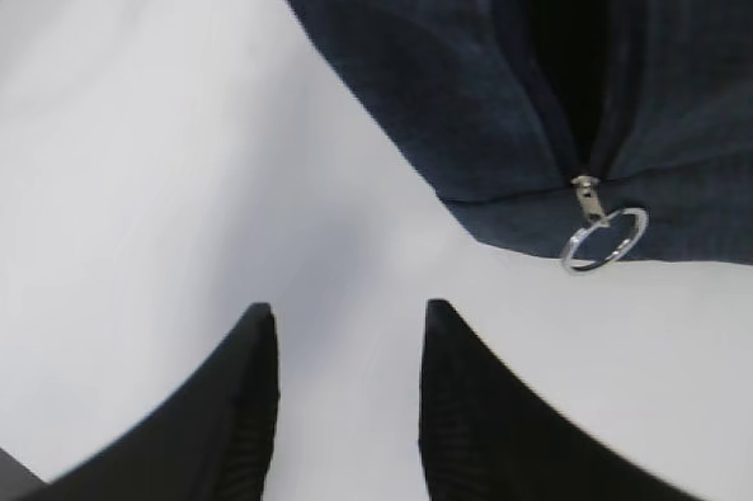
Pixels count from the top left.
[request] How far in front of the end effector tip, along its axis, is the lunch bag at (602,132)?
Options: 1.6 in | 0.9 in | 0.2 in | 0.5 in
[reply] 1.6 in
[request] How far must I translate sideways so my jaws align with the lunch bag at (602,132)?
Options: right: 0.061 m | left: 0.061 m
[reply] right: 0.061 m
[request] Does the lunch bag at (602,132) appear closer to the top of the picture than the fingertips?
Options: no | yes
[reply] yes
